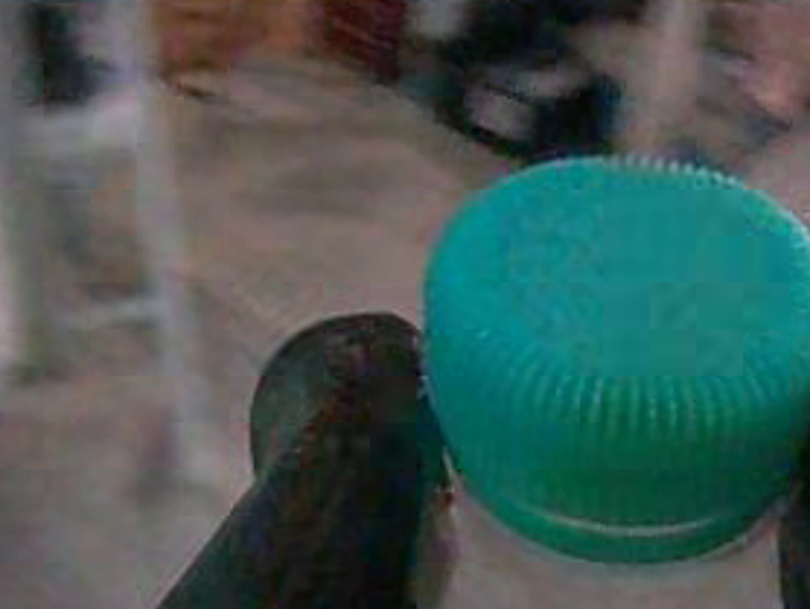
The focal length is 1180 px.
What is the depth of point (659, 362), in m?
0.074
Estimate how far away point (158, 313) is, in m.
1.032
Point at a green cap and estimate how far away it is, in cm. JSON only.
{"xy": [633, 345], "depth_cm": 7.6}
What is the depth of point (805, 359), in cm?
7.6
